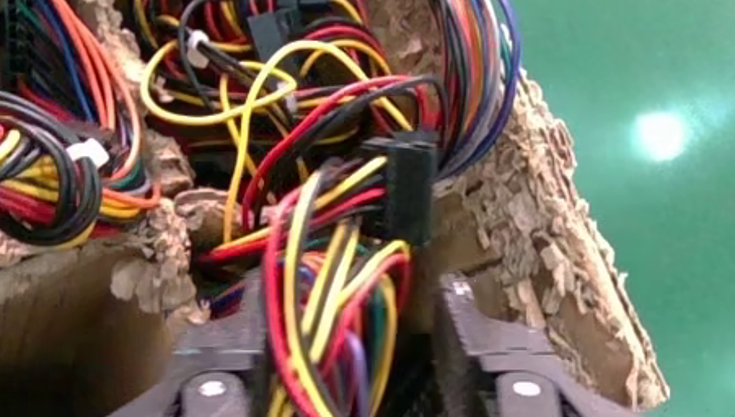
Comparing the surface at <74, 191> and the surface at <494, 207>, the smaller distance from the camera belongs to the surface at <74, 191>.
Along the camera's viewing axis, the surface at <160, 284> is 15.4 cm out.
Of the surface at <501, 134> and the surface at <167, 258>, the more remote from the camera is the surface at <501, 134>.
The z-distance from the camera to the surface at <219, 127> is 18.0 cm.
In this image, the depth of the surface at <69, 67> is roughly 16.9 cm.
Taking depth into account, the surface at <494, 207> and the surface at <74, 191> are 11.3 cm apart.
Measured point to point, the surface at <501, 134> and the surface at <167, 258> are 9.4 cm apart.
